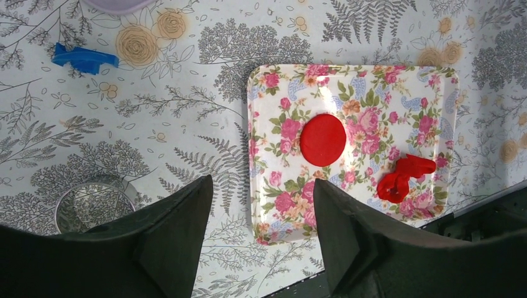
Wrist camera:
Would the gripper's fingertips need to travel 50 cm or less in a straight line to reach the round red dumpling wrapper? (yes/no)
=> yes
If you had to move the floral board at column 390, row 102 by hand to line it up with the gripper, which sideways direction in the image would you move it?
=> left
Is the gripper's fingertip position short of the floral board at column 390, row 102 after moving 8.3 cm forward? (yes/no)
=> yes
